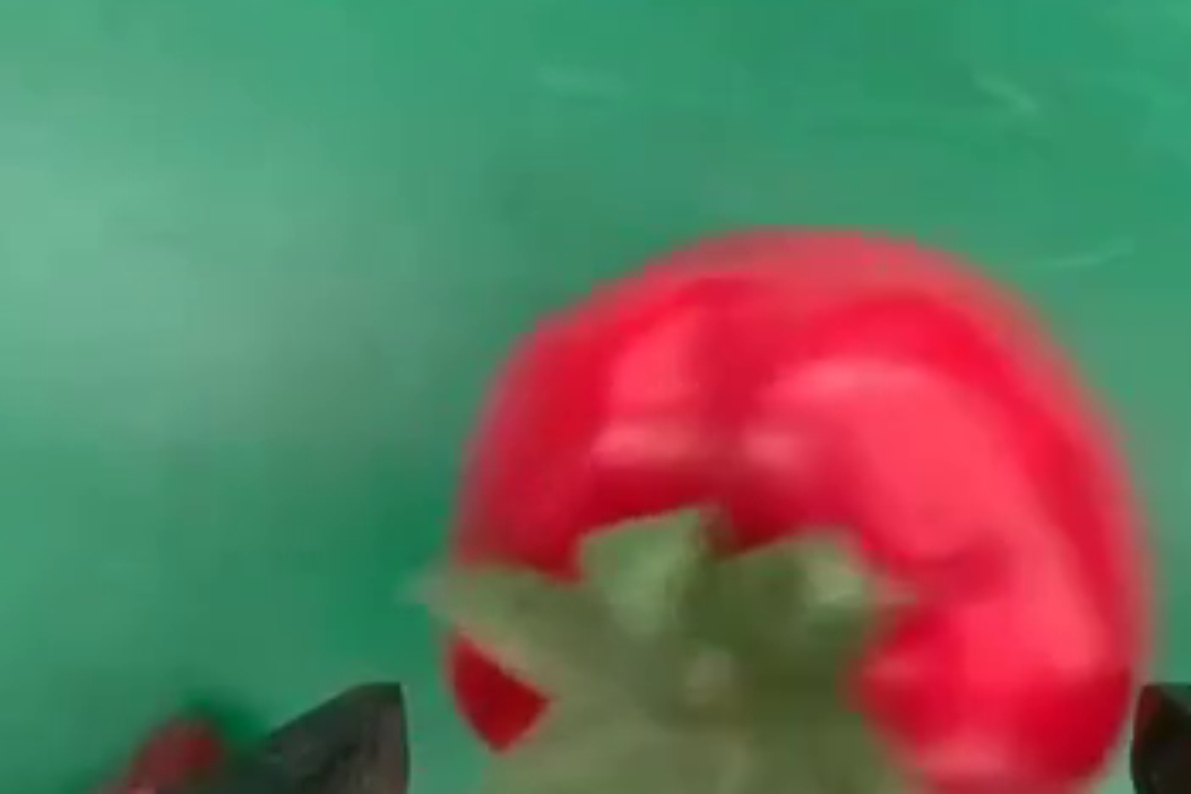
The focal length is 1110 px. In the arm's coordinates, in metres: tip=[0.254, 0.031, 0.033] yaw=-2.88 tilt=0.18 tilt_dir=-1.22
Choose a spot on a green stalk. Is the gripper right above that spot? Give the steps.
Green stalk: pixel (799, 598)
Where the gripper would land: (801, 751)
Error right in the picture ≈ -0.001 m
Error up in the picture ≈ 0.019 m
Picture right, in the arm's axes = (cos(yaw), sin(yaw)) = (cos(-2.88), sin(-2.88)) = (-0.966, -0.259)
Picture up, in the arm's axes = (-sin(yaw), cos(yaw)) = (0.259, -0.966)
Move = error right × picture right + error up × picture up = -0.001 × (-0.966, -0.259) + 0.019 × (0.259, -0.966) = (0.006, -0.018) m
Goal = tip + move = (0.254, 0.031) + (0.006, -0.018) = (0.260, 0.013) m
Length of the move = √(0.006² + (-0.018)²) = 0.019 m
Lined up (within 0.02 m)? 0.019 < 0.02, so yes
